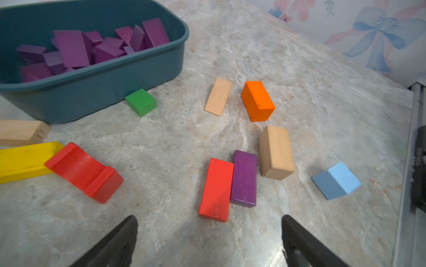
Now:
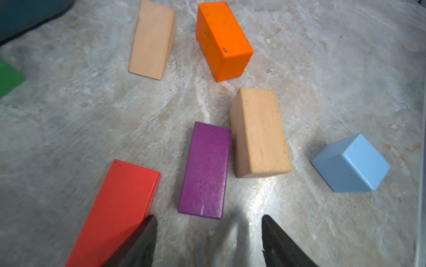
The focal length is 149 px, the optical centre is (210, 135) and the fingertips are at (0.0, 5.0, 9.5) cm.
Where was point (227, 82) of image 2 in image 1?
[258, 123]
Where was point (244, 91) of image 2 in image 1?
[269, 127]
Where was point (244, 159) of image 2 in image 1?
[267, 161]
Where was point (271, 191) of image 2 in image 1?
[283, 188]
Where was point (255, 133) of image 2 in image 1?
[274, 148]
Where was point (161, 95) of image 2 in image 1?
[220, 124]
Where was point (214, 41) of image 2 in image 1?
[253, 100]
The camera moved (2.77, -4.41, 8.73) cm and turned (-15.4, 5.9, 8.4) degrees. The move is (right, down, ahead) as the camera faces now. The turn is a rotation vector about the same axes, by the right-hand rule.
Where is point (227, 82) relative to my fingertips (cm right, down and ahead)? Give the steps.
In image 1: (258, 123)
Lens distortion: small, but non-square pixels can throw off triangulation
Depth by eye: about 14.6 cm
Right of the camera: about 1.7 cm
Down from the camera: about -4.8 cm
From the fingertips = (right, down, depth) - fingertips = (1.7, -4.8, 14.6) - (0.0, 5.0, 9.5) = (1.7, -9.8, 5.1) cm
Between the fingers? no
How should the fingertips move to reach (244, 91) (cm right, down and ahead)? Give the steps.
In image 1: (269, 127)
Lens distortion: small, but non-square pixels can throw off triangulation
Depth by eye: about 10.9 cm
Right of the camera: about 2.5 cm
Down from the camera: about -3.0 cm
From the fingertips = (right, down, depth) - fingertips = (2.5, -3.0, 10.9) - (0.0, 5.0, 9.5) = (2.5, -8.0, 1.4) cm
Between the fingers? no
